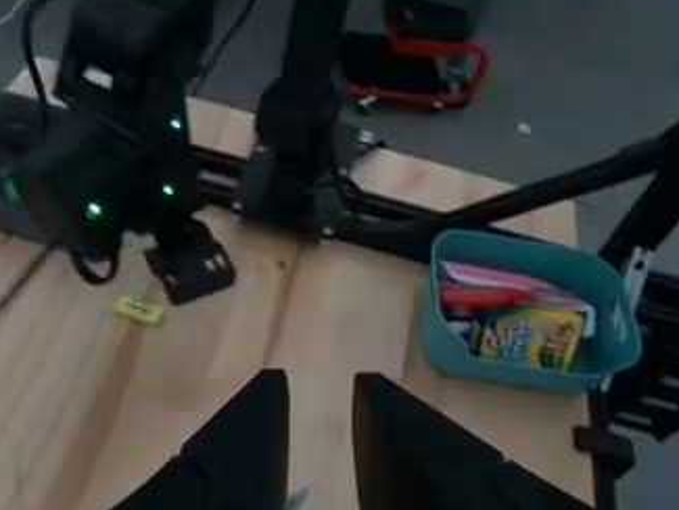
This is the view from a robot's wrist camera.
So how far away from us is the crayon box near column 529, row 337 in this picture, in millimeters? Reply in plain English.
The crayon box near column 529, row 337 lies at roughly 686 mm from the camera.
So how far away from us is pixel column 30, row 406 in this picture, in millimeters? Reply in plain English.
Pixel column 30, row 406 lies at roughly 581 mm from the camera.
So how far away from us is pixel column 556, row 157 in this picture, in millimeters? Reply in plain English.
Pixel column 556, row 157 lies at roughly 2490 mm from the camera.
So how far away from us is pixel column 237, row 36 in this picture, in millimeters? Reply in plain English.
Pixel column 237, row 36 lies at roughly 2647 mm from the camera.
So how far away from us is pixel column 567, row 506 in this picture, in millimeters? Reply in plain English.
Pixel column 567, row 506 lies at roughly 66 mm from the camera.
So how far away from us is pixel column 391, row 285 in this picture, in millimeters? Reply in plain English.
Pixel column 391, row 285 lies at roughly 776 mm from the camera.
